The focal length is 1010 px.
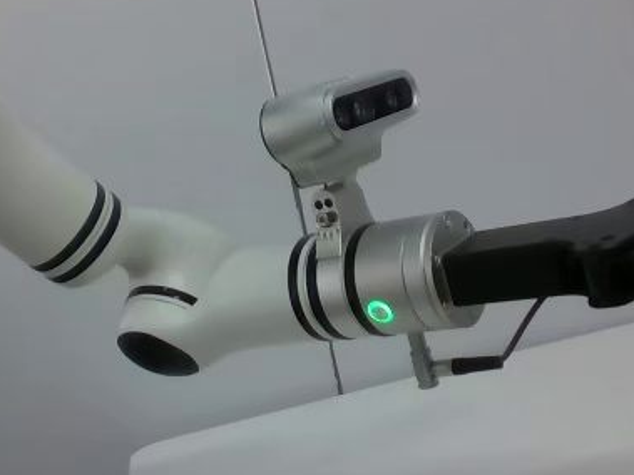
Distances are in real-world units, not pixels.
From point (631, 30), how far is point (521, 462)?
428 mm

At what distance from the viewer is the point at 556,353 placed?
34.55 inches

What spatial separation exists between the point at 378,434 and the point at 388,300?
259mm

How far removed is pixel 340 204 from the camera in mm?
560

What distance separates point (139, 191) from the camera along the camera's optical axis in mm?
853

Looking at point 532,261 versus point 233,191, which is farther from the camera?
point 233,191

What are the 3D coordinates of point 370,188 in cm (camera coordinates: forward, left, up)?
(88.0, -4.6, 4.3)

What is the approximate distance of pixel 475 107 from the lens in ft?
2.91

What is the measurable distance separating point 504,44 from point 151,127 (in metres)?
0.31

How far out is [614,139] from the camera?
2.983 ft

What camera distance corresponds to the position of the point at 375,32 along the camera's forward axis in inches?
34.12

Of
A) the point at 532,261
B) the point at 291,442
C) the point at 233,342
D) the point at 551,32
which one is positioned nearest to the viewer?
the point at 532,261

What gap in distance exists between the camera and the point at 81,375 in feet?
2.84

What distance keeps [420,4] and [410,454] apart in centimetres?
38.4

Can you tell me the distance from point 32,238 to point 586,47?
1.790ft

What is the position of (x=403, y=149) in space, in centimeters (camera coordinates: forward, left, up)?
(88.1, -7.5, 7.6)

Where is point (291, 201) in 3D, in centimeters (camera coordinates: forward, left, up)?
(87.1, 2.2, 3.1)

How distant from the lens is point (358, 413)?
0.83m

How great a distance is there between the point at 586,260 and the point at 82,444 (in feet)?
1.77

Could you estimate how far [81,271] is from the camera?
1.908ft

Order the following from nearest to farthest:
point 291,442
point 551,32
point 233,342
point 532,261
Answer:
point 532,261, point 233,342, point 291,442, point 551,32

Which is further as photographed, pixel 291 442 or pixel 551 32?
pixel 551 32
